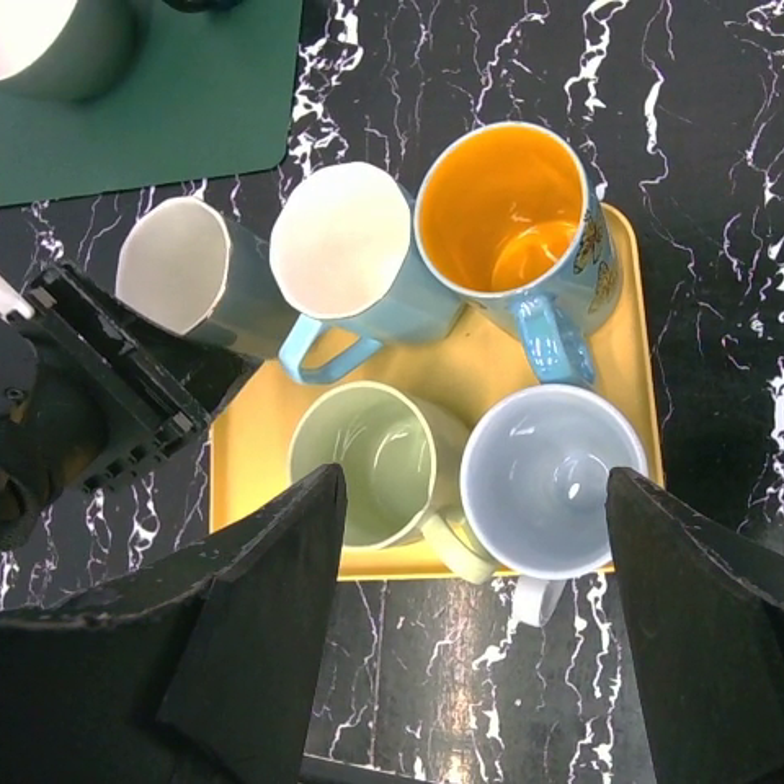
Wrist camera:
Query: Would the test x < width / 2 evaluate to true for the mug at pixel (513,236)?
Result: no
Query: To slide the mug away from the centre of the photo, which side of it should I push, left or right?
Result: left
